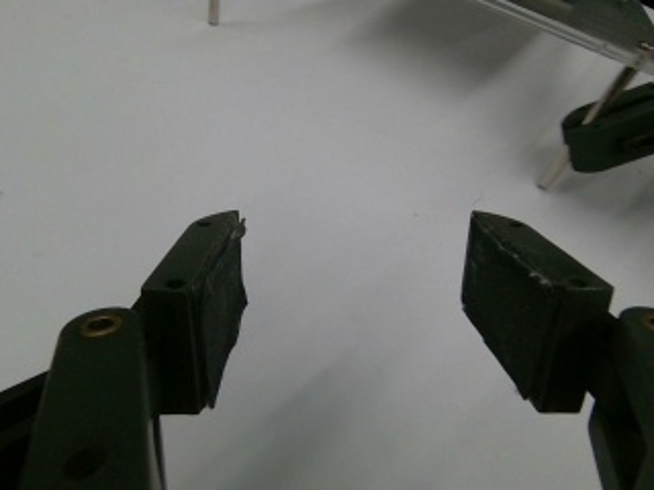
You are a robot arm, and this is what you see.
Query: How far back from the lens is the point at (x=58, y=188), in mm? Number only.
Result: 170
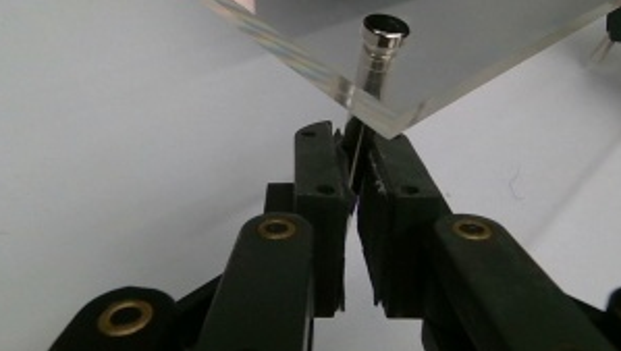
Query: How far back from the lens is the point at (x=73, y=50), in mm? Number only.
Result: 162
